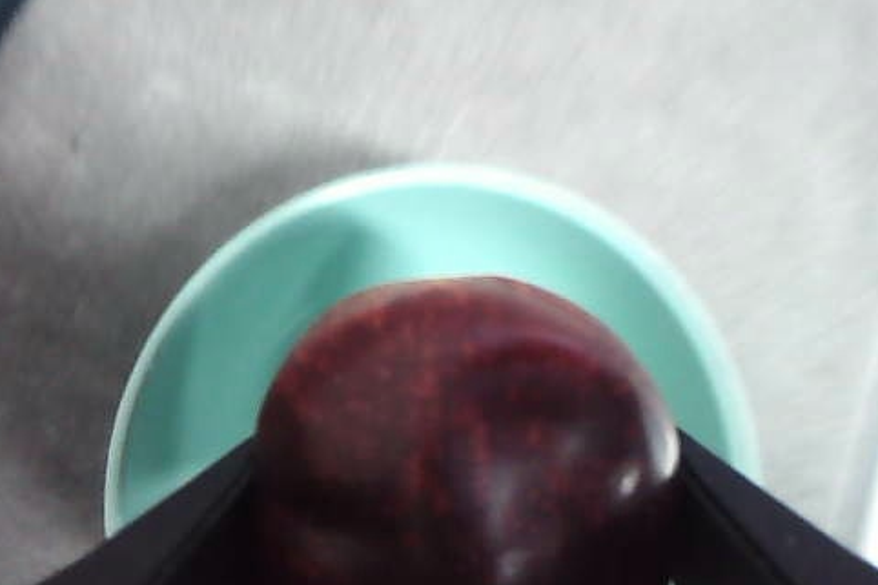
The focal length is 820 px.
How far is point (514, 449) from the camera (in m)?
0.093
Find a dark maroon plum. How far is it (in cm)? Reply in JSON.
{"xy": [467, 445], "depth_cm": 9.2}
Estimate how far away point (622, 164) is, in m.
0.241
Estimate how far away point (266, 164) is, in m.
0.216
